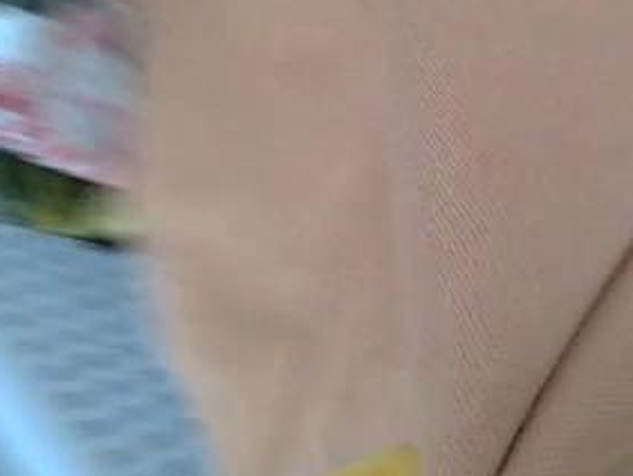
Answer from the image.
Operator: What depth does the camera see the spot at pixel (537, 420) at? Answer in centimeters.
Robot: about 6.9 centimeters
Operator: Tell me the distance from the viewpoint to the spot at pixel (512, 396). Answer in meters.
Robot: about 0.069 meters
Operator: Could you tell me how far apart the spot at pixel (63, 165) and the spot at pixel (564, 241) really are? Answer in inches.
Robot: about 7.8 inches
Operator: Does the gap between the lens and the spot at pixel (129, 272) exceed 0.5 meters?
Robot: no
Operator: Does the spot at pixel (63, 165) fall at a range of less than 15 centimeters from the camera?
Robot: no
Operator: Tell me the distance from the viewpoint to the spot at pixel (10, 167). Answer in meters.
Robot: about 0.260 meters
